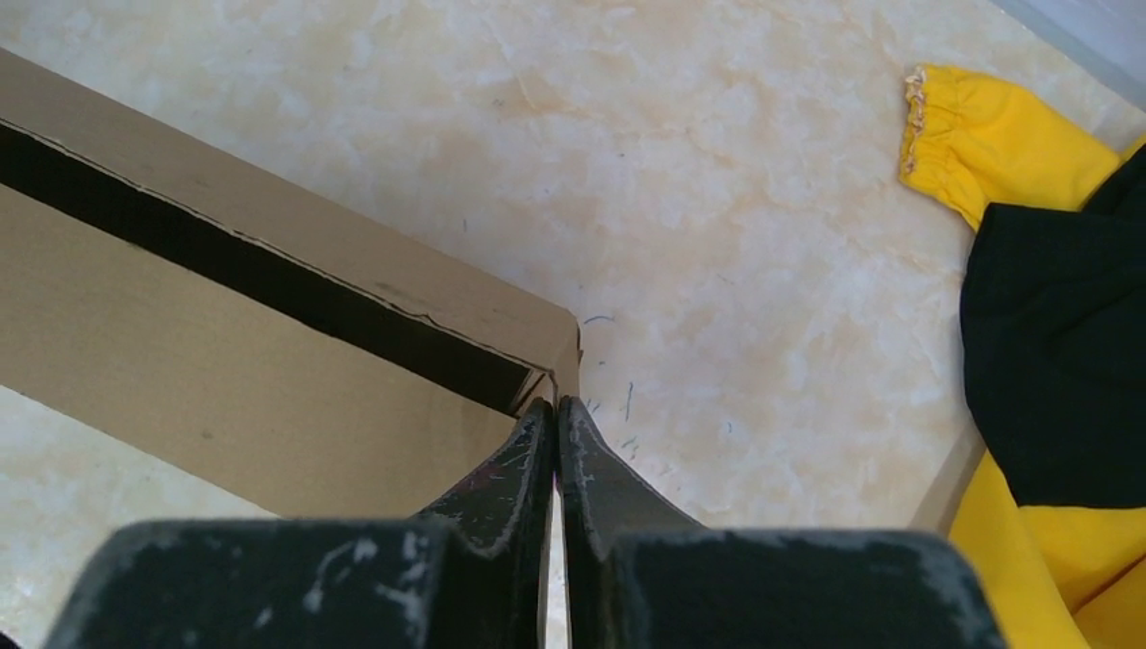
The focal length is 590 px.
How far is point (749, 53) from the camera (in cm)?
38.9
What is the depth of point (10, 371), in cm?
17.8
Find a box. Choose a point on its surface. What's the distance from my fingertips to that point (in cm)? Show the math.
Where the fingertips would meet: at (557, 409), depth ≈ 14.9 cm
Box: at (237, 325), depth ≈ 17.3 cm
Forward = object depth - fingertip depth = 17.3 - 14.9 = 2.4 cm
Right of the fingertips ≈ -9.6 cm
Down from the fingertips ≈ -2.1 cm
Distance = √(forward² + right² + down²) = √(2.4² + (-9.6)² + (-2.1)²) = 10.1 cm
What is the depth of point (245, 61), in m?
0.374
